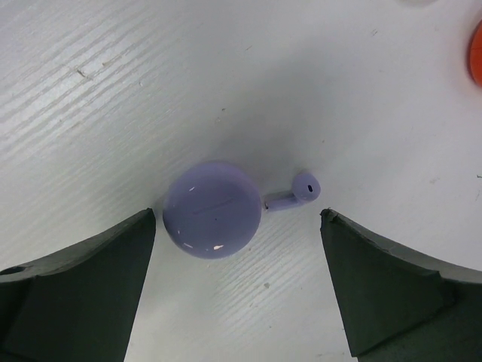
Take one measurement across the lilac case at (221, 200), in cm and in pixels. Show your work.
Actual size ≈ 4.8 cm
Edges: (177, 245), (247, 175)
Size in pixels = √((247 − 177)² + (245 − 175)²) = 99 px
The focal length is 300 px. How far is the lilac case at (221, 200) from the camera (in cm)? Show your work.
Distance from the camera = focal length × actual size ÷ size in pixels = 300 × 4.8 ÷ 99 = 14.5 cm
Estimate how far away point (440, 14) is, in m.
0.160
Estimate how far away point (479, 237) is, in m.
0.207
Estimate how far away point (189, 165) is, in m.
0.150
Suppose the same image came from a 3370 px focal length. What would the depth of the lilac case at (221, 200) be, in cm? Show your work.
Distance from the camera = focal length × actual size ÷ size in pixels = 3370 × 4.8 ÷ 99 = 163.4 cm
